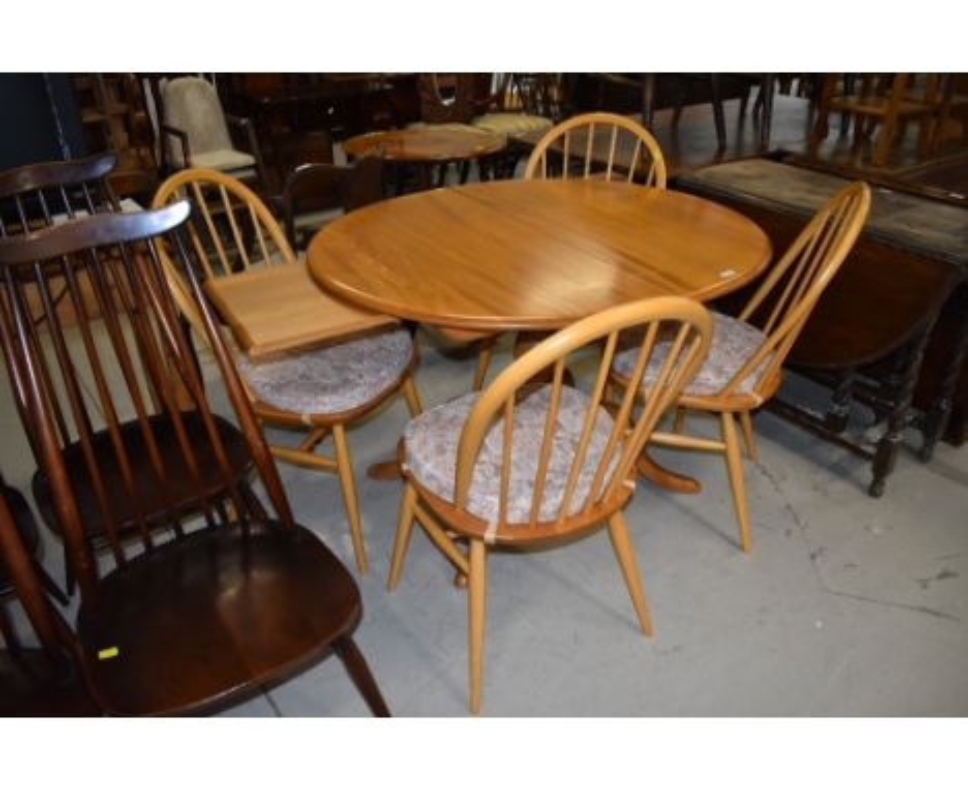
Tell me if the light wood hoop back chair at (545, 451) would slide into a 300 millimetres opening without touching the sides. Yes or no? No
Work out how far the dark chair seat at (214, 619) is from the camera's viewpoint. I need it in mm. 1542 millimetres
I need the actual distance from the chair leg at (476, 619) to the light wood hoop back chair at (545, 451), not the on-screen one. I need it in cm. 41.0 centimetres
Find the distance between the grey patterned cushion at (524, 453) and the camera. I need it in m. 1.805 metres
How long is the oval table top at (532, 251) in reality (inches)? 36.9 inches
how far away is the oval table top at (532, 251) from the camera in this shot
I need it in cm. 198.5 centimetres
